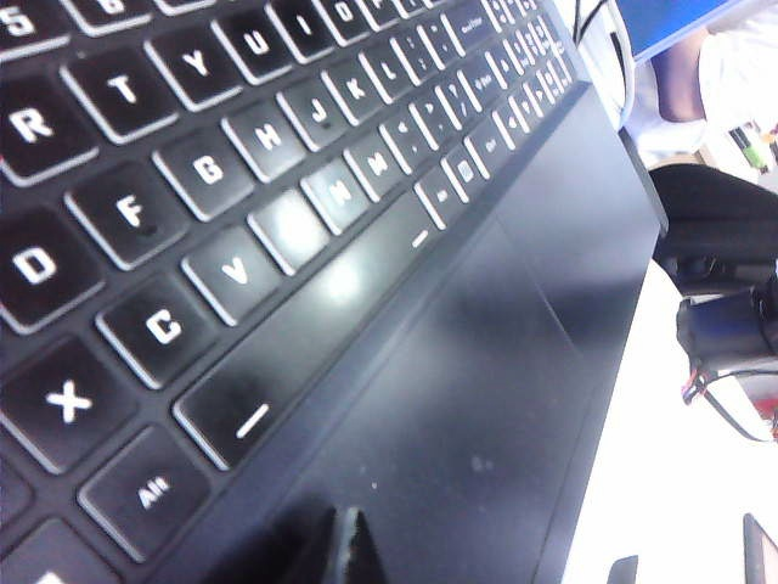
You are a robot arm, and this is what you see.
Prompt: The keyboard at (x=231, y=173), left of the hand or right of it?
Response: Left for the keyboard at (x=231, y=173).

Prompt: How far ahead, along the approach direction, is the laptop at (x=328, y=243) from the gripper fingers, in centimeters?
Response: Approx. 4.9 centimeters.

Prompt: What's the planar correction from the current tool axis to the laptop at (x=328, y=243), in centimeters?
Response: It's 0.7 centimeters left and 2.9 centimeters up.

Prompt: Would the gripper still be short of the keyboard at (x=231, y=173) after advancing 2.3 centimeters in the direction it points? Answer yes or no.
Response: yes

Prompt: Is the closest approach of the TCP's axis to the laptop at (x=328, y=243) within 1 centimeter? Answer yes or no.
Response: no

